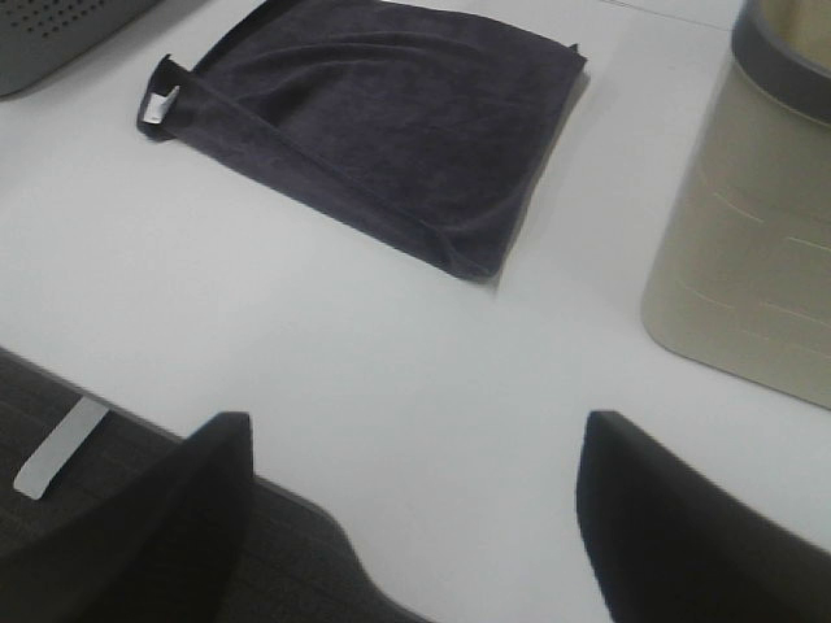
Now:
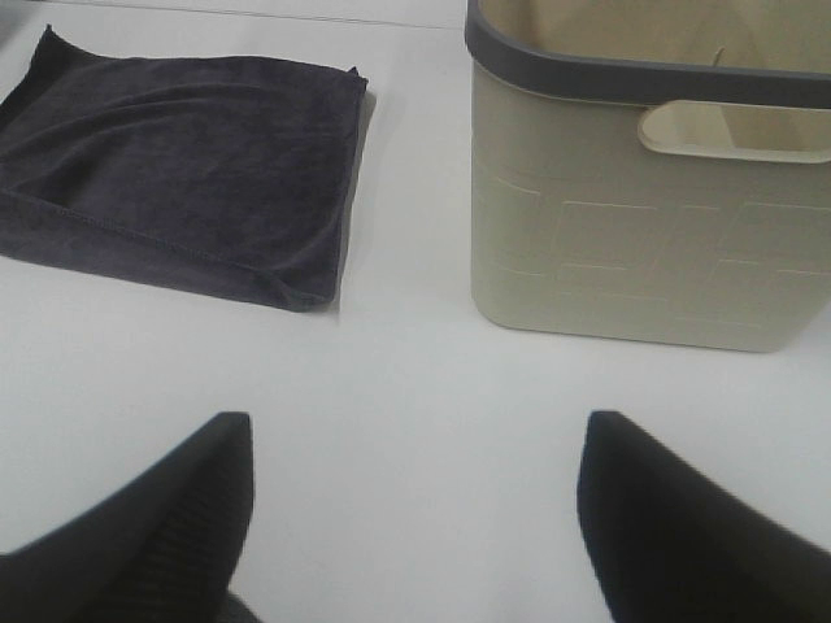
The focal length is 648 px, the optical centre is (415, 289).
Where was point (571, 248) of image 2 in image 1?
[777, 289]
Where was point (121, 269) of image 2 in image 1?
[309, 196]
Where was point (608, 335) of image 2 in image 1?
[785, 391]
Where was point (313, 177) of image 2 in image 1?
[506, 148]
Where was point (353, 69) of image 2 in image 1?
[574, 46]
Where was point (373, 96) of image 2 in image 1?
[587, 78]
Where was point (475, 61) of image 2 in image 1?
[737, 65]
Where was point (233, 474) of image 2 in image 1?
on the gripper
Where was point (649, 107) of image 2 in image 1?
out of view
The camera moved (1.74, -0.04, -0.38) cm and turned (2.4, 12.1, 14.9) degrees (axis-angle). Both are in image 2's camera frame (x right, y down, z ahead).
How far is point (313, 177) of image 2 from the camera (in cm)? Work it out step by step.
Match in image 1: (506, 148)
Lens distortion: small
Corrected for the turn = (506, 148) rotated by (-2.4, -12.1, -14.9) degrees = (334, 175)
Shift in x = 334 − 313 = 21 px
Pixels from centre = 334 − 415 = -81 px
Depth = (focal length × move right − pixels from centre × move ahead) / shift = (648 × 1.74 − (-81) × (-0.38)) / 21 = (1127.52 − 30.78) / 21 = 1096.74 / 21 = 52.2 cm
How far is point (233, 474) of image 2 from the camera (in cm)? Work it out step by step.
Match in image 1: it moves with the camera, so can't triangulate
Depth ≈ 10.6 cm
